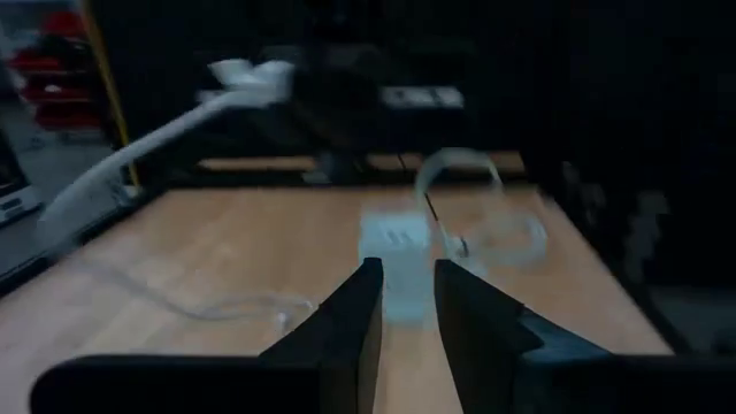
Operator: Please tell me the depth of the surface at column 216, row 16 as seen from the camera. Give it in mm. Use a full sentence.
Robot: In camera coordinates, the surface at column 216, row 16 has a depth of 1136 mm.
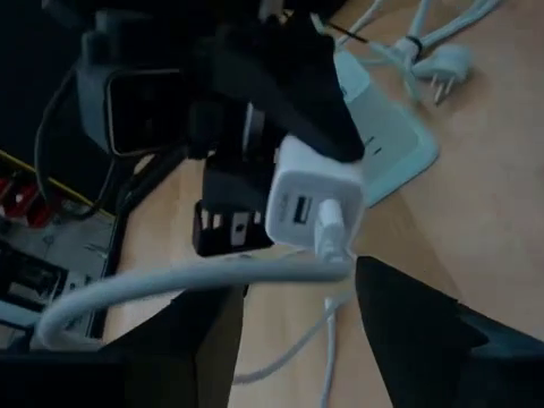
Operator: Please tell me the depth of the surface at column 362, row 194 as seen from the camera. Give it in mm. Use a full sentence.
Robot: In camera coordinates, the surface at column 362, row 194 has a depth of 135 mm.
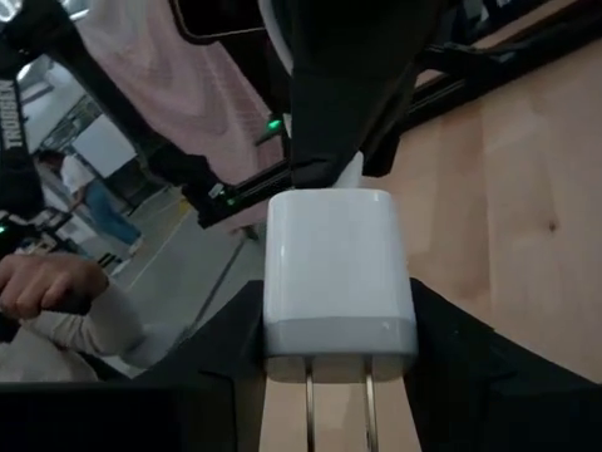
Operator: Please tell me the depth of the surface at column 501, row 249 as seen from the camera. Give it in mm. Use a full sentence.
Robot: In camera coordinates, the surface at column 501, row 249 has a depth of 265 mm.
